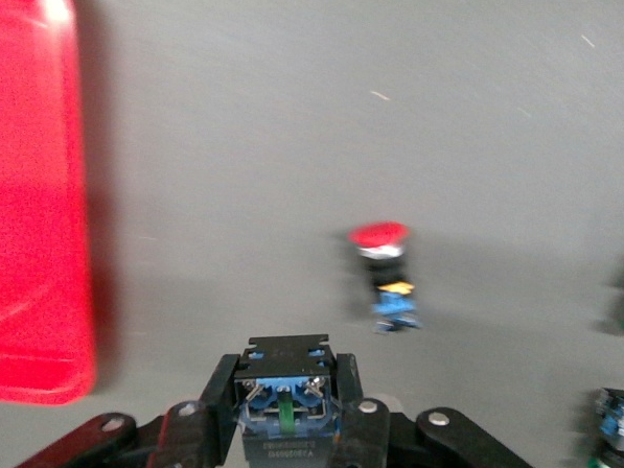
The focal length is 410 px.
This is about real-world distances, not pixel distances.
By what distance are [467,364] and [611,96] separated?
0.225m

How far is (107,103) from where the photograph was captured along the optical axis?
29.7 cm

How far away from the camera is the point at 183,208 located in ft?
1.030

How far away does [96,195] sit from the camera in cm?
31.4

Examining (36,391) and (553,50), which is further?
(36,391)

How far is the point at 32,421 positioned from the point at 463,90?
1.523ft

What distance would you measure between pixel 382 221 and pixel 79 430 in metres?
0.241

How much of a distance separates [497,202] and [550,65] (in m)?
0.099

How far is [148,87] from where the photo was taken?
0.960 ft

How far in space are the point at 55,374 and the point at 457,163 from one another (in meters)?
0.370

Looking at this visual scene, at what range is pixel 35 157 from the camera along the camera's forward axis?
1.007ft

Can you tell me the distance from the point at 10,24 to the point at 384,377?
385 mm

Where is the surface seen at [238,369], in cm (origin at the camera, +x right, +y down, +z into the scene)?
(-2.7, 5.1, 15.1)

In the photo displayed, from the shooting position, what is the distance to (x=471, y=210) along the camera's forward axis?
0.995ft

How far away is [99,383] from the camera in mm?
357

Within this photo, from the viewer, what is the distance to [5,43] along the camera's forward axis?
0.288 m

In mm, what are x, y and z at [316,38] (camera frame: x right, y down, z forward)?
(3, -135, 280)

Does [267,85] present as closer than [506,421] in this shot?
Yes

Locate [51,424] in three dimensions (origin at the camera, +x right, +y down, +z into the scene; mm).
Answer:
(-241, 177, 370)

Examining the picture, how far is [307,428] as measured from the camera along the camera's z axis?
137mm

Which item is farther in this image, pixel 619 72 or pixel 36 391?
pixel 36 391
